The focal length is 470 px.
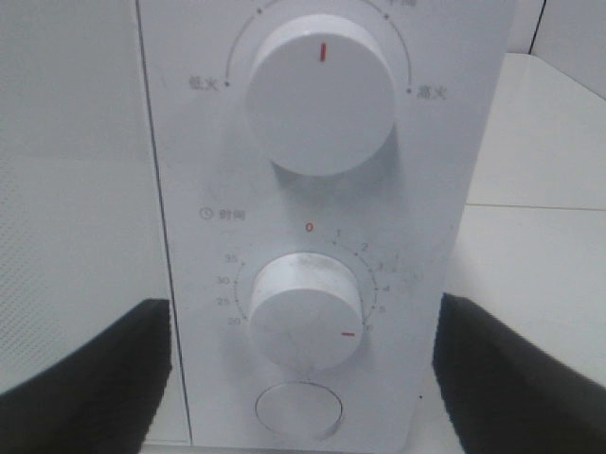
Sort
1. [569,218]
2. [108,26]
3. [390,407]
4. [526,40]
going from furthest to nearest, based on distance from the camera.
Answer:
[526,40] > [569,218] > [390,407] > [108,26]

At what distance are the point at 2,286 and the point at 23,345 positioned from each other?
0.03 metres

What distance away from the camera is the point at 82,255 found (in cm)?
16.1

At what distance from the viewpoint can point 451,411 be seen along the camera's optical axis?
11.1cm

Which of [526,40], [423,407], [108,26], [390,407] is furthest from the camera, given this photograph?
[526,40]

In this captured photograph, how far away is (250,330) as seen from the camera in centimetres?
15.2

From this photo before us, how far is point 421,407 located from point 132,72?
22.1cm

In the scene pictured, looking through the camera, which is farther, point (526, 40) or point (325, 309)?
point (526, 40)

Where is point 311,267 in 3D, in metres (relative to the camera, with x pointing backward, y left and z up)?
(-0.151, -0.003, -0.019)

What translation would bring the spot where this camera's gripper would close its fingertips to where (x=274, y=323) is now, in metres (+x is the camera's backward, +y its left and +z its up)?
(-0.029, 0.009, -0.005)

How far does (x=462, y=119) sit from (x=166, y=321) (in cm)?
9.5

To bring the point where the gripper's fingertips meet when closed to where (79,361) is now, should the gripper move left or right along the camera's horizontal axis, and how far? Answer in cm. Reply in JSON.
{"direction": "left", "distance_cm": 4.0}

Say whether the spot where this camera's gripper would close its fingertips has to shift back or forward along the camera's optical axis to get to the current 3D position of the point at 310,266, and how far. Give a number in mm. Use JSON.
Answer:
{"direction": "forward", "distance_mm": 30}

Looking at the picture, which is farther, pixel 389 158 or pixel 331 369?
pixel 331 369

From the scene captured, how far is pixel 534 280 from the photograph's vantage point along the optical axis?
1.170 feet

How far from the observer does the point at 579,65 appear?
2.570 feet

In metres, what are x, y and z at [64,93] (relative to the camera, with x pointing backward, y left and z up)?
(-0.132, 0.066, 0.032)

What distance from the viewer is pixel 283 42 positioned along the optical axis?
4.25 inches

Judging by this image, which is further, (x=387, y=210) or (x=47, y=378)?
(x=387, y=210)

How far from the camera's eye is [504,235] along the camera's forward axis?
0.41 metres

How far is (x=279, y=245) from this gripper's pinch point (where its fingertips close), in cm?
4.0

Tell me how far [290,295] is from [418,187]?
0.05m

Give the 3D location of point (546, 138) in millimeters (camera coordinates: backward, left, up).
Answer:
(-602, -308, 88)

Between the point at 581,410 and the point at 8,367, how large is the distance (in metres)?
0.20

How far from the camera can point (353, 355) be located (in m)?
0.18

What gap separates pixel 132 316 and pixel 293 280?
55 millimetres

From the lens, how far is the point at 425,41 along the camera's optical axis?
121 millimetres
